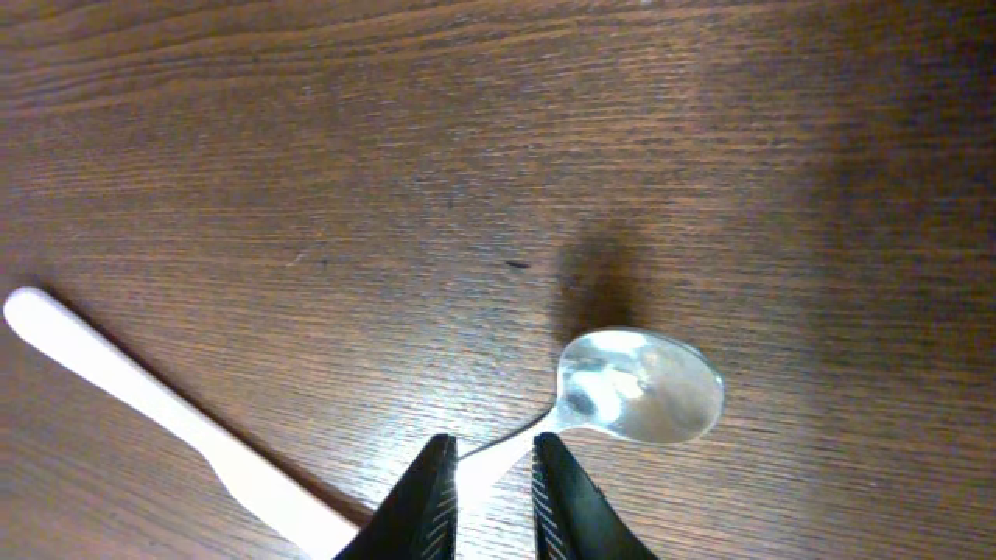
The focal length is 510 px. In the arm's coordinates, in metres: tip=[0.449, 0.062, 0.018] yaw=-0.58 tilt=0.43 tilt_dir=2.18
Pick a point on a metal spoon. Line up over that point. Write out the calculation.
Metal spoon: pixel (641, 386)
Going straight down, the gripper lands at: (533, 403)
Offset right in the picture ≈ 0.024 m
Offset up in the picture ≈ 0.013 m
Picture right, in the arm's axes = (cos(yaw), sin(yaw)) = (cos(-0.58), sin(-0.58)) = (0.836, -0.548)
Picture up, in the arm's axes = (-sin(yaw), cos(yaw)) = (0.548, 0.836)
Move = offset right × picture right + offset up × picture up = 0.024 × (0.836, -0.548) + 0.013 × (0.548, 0.836) = (0.027, -0.002) m
Goal = tip + move = (0.449, 0.062) + (0.027, -0.002) = (0.476, 0.060) m
Distance to move = √(0.027² + (-0.002)²) = 0.027 m
Lined up to begin with (within 0.02 m)? 0.027 ≥ 0.02, so no
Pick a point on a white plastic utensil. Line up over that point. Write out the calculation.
White plastic utensil: pixel (156, 406)
Going straight down, the gripper lands at: (533, 403)
Offset right in the picture ≈ -0.131 m
Offset up in the picture ≈ -0.031 m
Picture right, in the arm's axes = (cos(yaw), sin(yaw)) = (cos(-0.58), sin(-0.58)) = (0.836, -0.548)
Picture up, in the arm's axes = (-sin(yaw), cos(yaw)) = (0.548, 0.836)
Move = offset right × picture right + offset up × picture up = -0.131 × (0.836, -0.548) + (-0.031) × (0.548, 0.836) = (-0.127, 0.046) m
Goal = tip + move = (0.449, 0.062) + (-0.127, 0.046) = (0.322, 0.108) m
Distance to move = √((-0.127)² + 0.046²) = 0.135 m
Lined up to begin with (within 0.02 m)? 0.135 ≥ 0.02, so no
